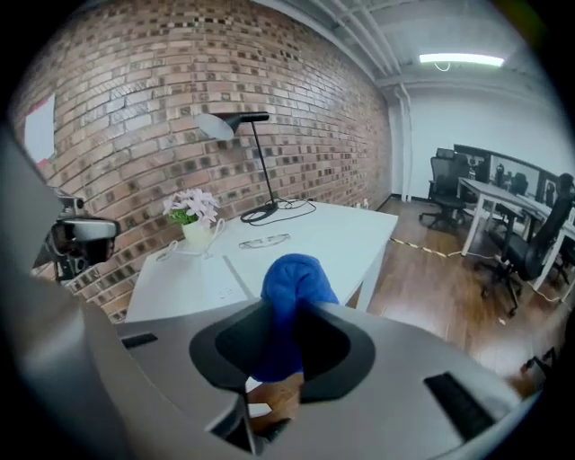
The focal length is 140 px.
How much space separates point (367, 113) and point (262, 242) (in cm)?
221.6

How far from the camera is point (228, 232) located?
1.667ft

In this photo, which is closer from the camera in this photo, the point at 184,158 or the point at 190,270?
the point at 190,270

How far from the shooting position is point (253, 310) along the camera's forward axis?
0.079 m

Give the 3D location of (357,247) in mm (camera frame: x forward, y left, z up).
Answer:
(299, -169, -45)

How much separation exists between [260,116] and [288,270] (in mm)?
677

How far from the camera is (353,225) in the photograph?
1.313ft

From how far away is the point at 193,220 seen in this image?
450 mm

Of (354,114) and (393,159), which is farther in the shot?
(393,159)

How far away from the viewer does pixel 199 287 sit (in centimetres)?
25.3

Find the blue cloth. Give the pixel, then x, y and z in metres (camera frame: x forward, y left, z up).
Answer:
(289, 301), at (0.099, -0.003, -0.057)

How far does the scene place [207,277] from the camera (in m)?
0.284

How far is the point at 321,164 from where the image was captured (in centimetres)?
97.5

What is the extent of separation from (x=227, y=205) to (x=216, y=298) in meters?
0.493

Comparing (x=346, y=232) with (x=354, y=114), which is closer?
(x=346, y=232)

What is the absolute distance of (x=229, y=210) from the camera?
63.7 centimetres

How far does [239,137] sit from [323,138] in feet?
2.265

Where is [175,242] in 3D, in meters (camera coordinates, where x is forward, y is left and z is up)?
(0.493, 0.483, -0.059)
